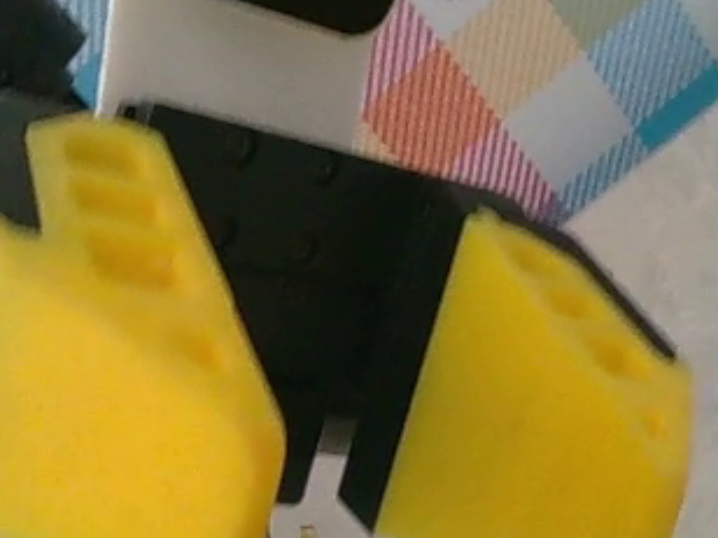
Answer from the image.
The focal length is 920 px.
- Distance of pixel (625, 285) from the lens?
a. 0.365 m b. 0.652 m
- b.
- Estimate depth: pixel (245, 497).
a. 0.082 m b. 0.042 m
- a.
- So how far away from us is pixel (150, 222) in this picture?
a. 0.162 m b. 0.108 m c. 0.245 m
- b.
- Is the camera more than 0.2 m away from pixel (448, 436)?
a. Yes b. No
- b.
- Quick one: how much further out is pixel (306, 119) than pixel (12, 187)?
a. 0.067 m b. 0.132 m
- a.
